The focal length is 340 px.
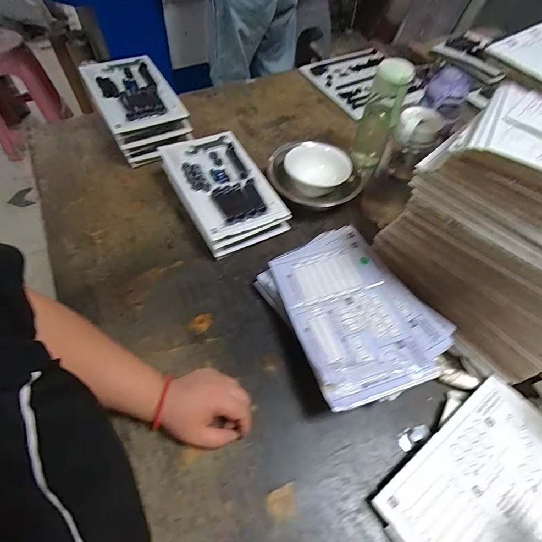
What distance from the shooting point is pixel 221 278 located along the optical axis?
580 millimetres

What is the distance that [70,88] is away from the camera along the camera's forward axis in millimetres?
2084

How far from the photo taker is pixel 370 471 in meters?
0.425

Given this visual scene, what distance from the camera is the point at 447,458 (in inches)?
16.35

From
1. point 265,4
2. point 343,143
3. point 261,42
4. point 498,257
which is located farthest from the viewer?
point 261,42

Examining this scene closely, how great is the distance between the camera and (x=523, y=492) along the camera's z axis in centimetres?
39.2

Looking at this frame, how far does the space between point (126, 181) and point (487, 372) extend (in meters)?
0.717

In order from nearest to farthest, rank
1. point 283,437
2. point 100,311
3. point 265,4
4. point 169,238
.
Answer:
1. point 283,437
2. point 100,311
3. point 169,238
4. point 265,4

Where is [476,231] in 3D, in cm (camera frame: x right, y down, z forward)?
(23.3, -4.4, 38.2)

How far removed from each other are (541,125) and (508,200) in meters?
0.079

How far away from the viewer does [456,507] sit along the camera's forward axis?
386mm

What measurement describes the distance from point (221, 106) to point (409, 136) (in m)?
0.533

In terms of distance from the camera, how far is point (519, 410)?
441 millimetres

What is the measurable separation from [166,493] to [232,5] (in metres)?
1.319

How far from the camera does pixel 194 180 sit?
60.3 centimetres

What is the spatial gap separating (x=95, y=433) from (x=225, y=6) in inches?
50.23

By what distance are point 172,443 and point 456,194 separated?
18.24 inches

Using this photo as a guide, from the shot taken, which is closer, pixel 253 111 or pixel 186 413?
pixel 186 413

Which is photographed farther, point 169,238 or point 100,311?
point 169,238

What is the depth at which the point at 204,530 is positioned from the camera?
0.387 meters

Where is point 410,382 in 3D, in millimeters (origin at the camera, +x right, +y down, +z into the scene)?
(173, 138, 420)

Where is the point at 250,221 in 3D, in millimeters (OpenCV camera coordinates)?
(-35, -84, 571)

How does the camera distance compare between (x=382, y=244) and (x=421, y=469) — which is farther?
(x=382, y=244)
